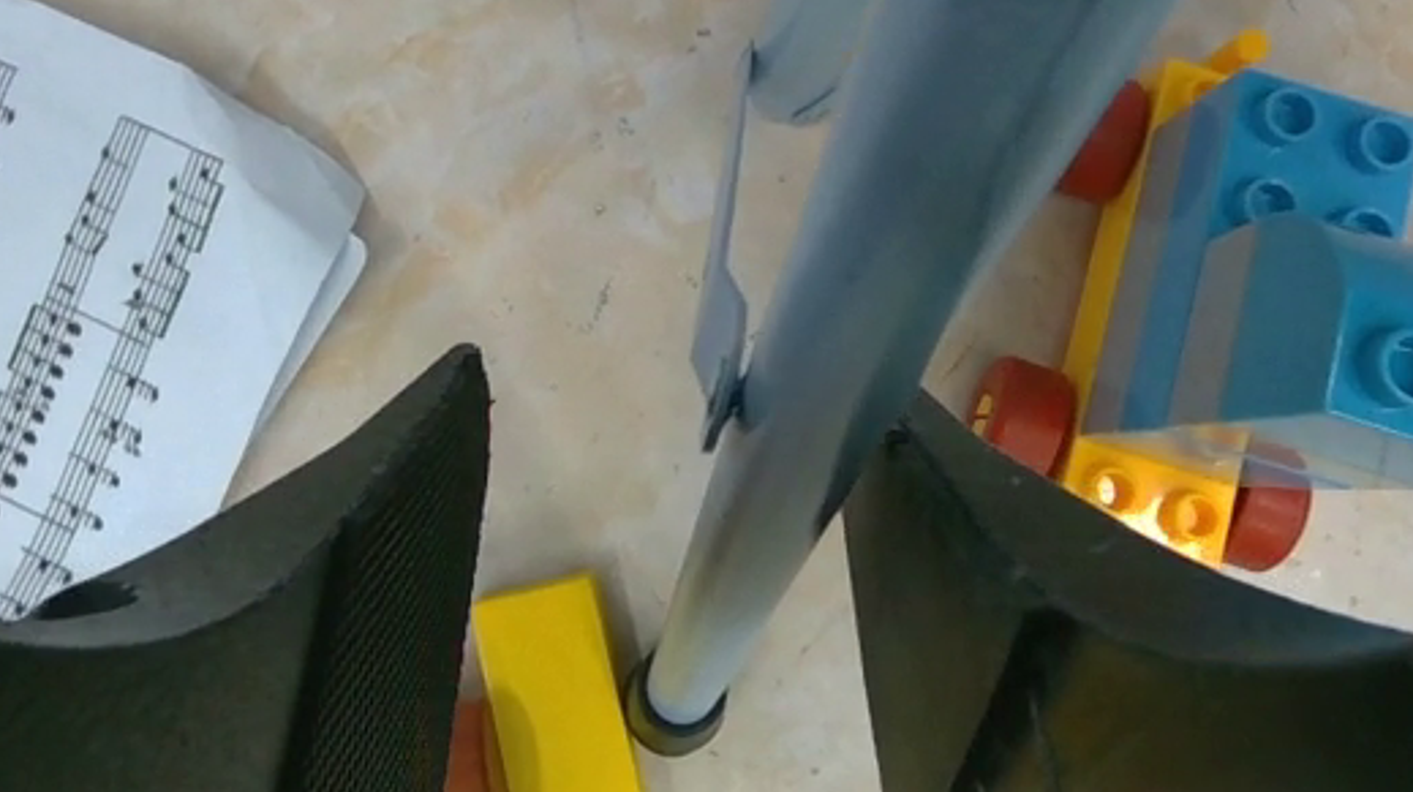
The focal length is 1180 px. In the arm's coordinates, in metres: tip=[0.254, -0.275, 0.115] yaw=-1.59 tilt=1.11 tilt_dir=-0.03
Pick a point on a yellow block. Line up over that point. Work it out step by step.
Yellow block: pixel (570, 763)
Where the gripper would land: (656, 432)
Error right in the image ≈ -0.016 m
Error up in the image ≈ -0.063 m
Image right, in the arm's axes = (cos(yaw), sin(yaw)) = (cos(-1.59), sin(-1.59)) = (-0.019, -1.000)
Image up, in the arm's axes = (-sin(yaw), cos(yaw)) = (1.000, -0.019)
Move = error right · image right + error up · image up = -0.016 · (-0.019, -1.000) + (-0.063) · (1.000, -0.019) = (-0.063, 0.017) m
Target = tip + move = (0.254, -0.275) + (-0.063, 0.017) = (0.191, -0.258) m
Distance to move = √((-0.063)² + 0.017²) = 0.065 m
Lined up already (within 0.02 m)? 0.065 ≥ 0.02, so no
